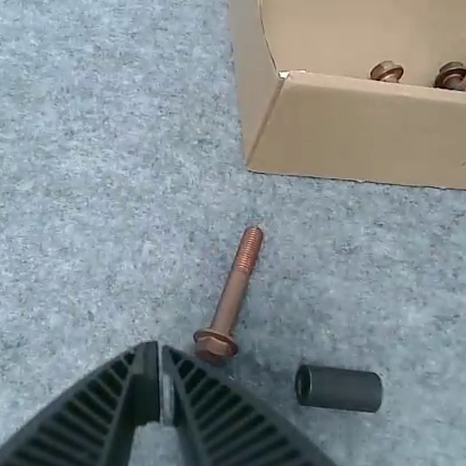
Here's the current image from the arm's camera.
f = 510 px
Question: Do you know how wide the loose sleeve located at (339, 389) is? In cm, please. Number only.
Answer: 1.8

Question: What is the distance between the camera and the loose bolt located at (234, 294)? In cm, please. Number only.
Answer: 23.9

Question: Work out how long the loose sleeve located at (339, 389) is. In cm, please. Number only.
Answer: 3.7

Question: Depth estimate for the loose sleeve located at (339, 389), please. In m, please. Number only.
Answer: 0.222

